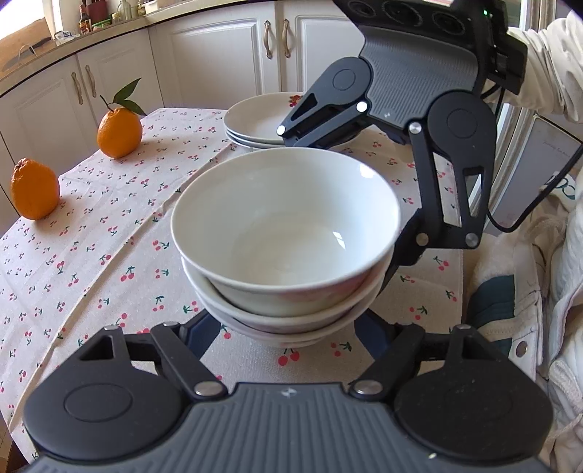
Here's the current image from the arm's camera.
Report the depth value at the surface at 192,330.
11.0 cm
Measure the straight-line distance from the surface at 454,306 to the surface at 396,345.
13.4 cm
How far away does the surface at 396,345 sit from the point where this was shot?
8.1 cm
Which of the two, the surface at 292,100 or the surface at 329,179, is further from the camera?
The surface at 292,100
What depth does the camera see the surface at 454,306 at?
17.8 cm
